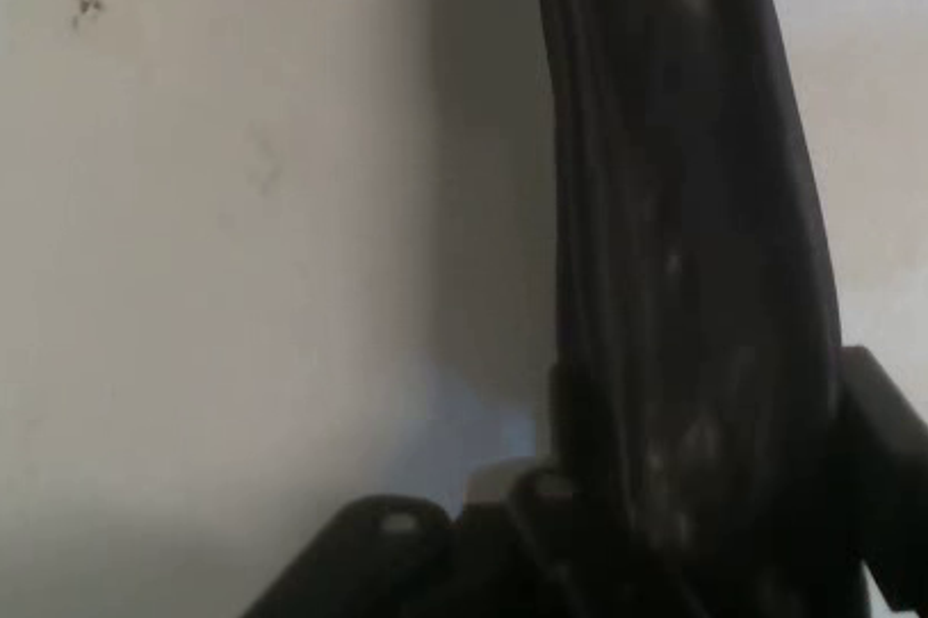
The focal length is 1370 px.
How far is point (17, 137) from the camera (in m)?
0.23
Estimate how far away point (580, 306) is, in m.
0.17
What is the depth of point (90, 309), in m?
0.23
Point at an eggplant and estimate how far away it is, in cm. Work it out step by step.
Pixel: (698, 302)
Endpoints: (556, 136), (797, 112)
Size in the image = sqrt((797 - 556)^2 + (136 - 112)^2) = 242 px
Physical size ≈ 3.1 cm
Distance from the camera = focal length * physical size / size in the image = 1370 * 3.1 / 242 = 17.5 cm
